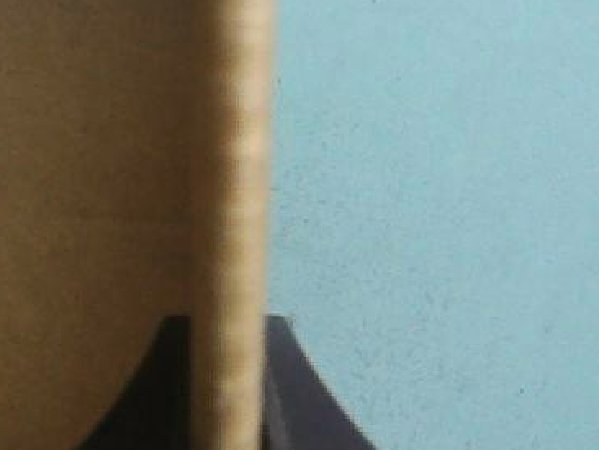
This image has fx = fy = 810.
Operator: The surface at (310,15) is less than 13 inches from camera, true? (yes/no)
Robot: No.
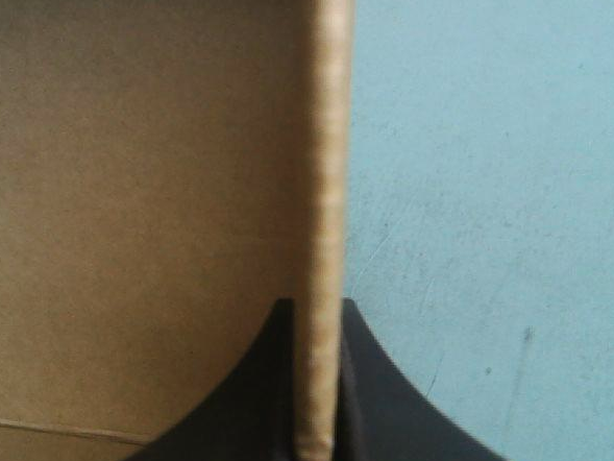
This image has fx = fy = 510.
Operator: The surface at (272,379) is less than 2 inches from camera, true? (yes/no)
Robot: No.
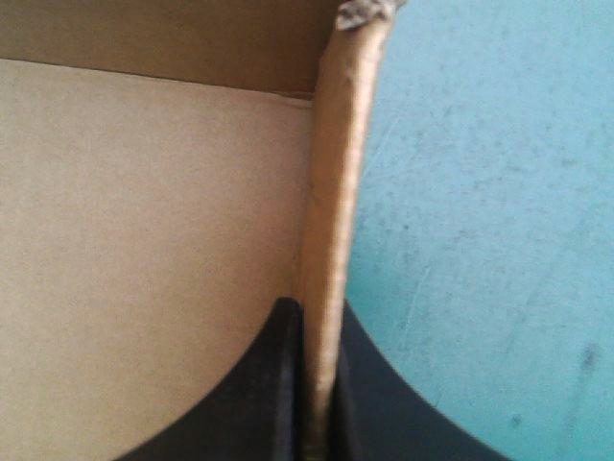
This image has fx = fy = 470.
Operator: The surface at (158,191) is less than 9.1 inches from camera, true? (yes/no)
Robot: Yes.
